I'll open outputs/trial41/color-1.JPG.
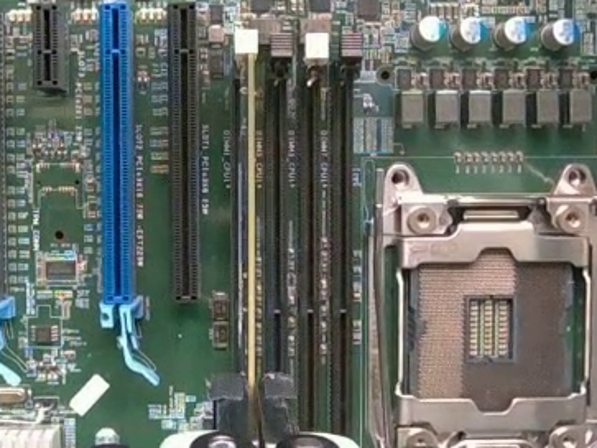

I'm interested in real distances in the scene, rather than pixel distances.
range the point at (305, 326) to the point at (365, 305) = 2.0cm
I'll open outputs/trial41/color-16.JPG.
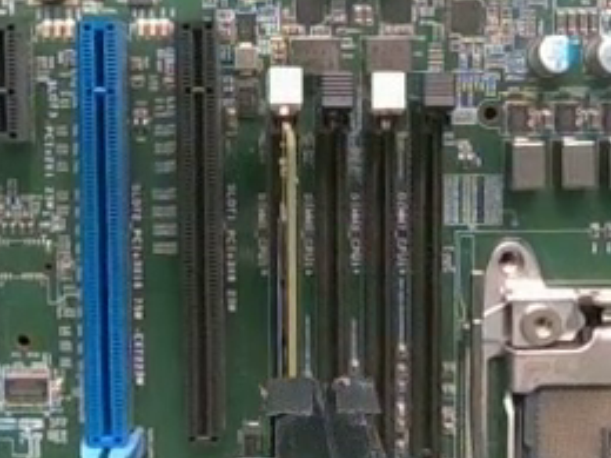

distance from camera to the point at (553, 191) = 20.6cm
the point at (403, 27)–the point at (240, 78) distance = 3.7cm
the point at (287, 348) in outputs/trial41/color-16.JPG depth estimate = 20.6cm
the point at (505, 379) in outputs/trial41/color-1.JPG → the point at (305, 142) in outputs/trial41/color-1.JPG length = 9.8cm
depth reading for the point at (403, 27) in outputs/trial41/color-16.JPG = 19.8cm
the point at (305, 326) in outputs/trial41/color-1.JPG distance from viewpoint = 20.7cm
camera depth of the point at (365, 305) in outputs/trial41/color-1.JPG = 21.0cm
